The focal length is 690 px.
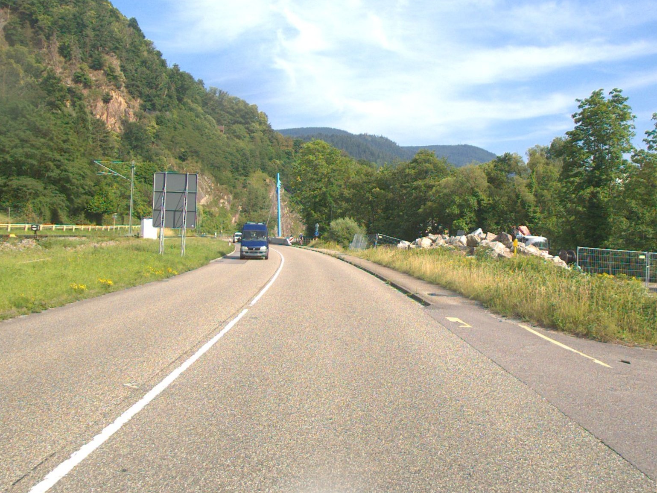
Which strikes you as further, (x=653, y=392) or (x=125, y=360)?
(x=125, y=360)

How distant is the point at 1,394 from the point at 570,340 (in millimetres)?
8648

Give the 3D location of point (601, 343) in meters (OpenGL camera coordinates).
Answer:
(4.63, -1.56, -11.54)

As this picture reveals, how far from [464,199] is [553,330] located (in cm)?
6206

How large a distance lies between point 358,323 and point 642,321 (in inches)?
196

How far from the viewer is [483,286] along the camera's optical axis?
17590 millimetres

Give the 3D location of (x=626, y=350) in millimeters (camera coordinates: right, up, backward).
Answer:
(4752, -1585, -10849)

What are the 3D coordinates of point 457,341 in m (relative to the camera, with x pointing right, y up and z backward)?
(2.01, -1.40, -10.68)

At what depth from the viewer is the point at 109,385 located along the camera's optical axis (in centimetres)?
742

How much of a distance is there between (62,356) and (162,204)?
30.8 m

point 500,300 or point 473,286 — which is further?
point 473,286

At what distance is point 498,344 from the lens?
10.5m

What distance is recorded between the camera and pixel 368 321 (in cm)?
1327

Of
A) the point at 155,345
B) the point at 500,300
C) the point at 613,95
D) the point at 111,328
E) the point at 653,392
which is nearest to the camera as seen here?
the point at 653,392

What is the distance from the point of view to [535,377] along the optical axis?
25.6ft

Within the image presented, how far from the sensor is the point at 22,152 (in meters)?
77.6

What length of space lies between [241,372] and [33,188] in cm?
7794

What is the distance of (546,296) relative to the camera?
45.2 feet

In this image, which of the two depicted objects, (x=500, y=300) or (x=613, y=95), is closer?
(x=500, y=300)

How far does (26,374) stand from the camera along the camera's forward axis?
26.5ft

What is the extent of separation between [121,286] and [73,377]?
1342 centimetres

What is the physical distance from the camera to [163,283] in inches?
949

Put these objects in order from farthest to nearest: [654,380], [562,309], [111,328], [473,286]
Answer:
[473,286] > [562,309] > [111,328] > [654,380]
